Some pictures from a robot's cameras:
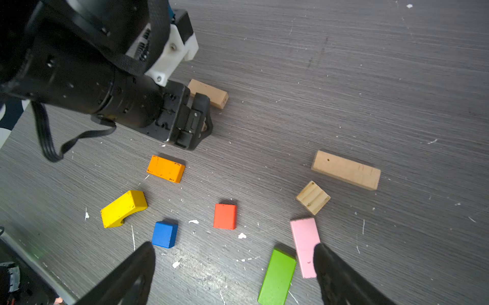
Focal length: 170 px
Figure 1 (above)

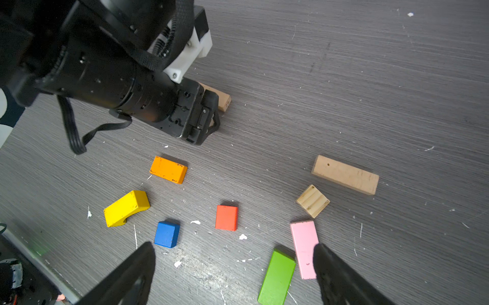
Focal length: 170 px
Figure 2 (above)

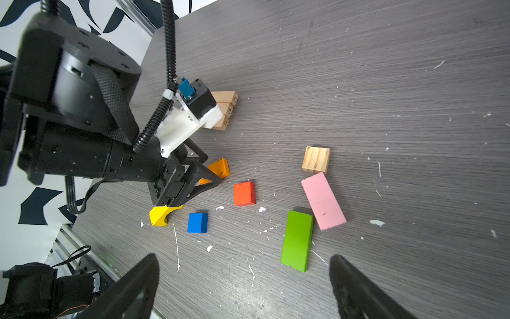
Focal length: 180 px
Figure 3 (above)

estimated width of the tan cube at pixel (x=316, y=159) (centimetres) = 3.0
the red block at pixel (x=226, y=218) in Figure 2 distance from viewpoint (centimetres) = 24.0
